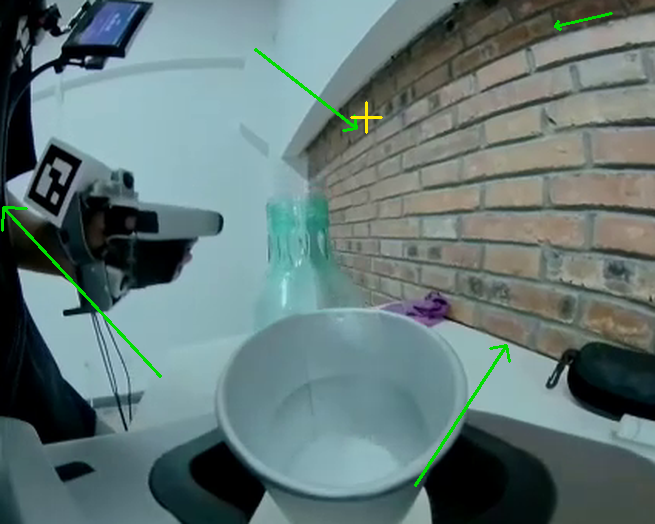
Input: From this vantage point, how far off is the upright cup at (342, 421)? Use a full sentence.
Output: The distance from the camera to the upright cup at (342, 421) is 9.1 cm.
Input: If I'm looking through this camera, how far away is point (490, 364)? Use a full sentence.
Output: From the lens, point (490, 364) is about 28.4 cm away.
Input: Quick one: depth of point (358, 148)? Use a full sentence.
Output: Point (358, 148) appears at a camera distance of 79.1 cm.
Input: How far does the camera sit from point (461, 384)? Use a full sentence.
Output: The distance between the lens and point (461, 384) is 5.4 cm.
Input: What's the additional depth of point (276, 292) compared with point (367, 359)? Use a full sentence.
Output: How much farther point (276, 292) is than point (367, 359) from the camera: 12.0 cm.
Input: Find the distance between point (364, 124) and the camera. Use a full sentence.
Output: The camera depth at point (364, 124) is 73.9 cm.
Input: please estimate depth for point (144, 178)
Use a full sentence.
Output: The z-distance from the camera to point (144, 178) is 116.8 cm.
